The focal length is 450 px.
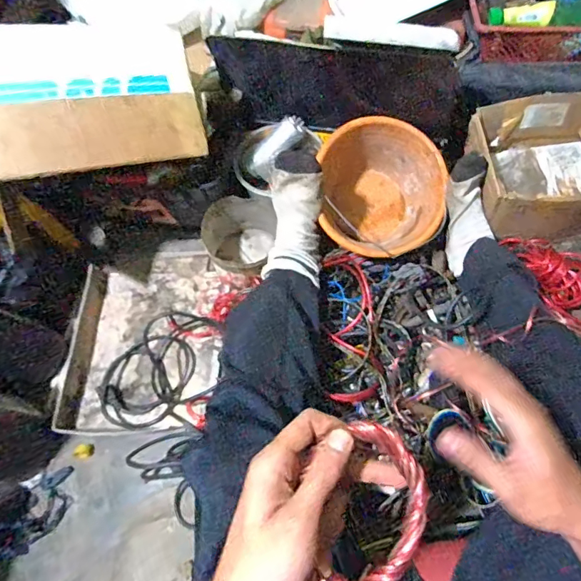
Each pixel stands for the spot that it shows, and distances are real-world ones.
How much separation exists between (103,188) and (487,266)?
0.714 meters

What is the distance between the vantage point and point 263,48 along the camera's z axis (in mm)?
785

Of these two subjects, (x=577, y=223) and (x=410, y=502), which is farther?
(x=577, y=223)

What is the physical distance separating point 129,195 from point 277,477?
2.434 ft

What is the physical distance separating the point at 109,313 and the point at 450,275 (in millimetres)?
659

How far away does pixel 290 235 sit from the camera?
0.778 meters

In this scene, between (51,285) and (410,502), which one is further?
(51,285)

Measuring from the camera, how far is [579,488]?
31.8cm

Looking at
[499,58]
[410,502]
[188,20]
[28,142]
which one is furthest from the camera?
[188,20]

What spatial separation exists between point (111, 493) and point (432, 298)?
25.23 inches

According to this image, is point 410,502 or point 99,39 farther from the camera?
point 99,39

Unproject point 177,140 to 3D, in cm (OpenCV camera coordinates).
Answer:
(-16.6, -23.6, 72.6)

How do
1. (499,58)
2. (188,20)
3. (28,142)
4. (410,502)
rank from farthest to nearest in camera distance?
1. (188,20)
2. (499,58)
3. (28,142)
4. (410,502)

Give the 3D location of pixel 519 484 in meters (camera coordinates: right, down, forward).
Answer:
(0.171, 0.143, 0.324)

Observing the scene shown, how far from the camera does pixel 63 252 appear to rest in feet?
3.022

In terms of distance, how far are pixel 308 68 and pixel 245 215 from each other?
1.030ft

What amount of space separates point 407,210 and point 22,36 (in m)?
0.683

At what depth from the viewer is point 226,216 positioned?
878mm

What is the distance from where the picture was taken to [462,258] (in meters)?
0.801

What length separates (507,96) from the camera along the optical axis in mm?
810

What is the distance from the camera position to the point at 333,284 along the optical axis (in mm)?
819

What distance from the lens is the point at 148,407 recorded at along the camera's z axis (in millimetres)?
882

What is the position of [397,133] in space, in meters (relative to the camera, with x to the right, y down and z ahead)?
(0.207, -0.301, 0.814)
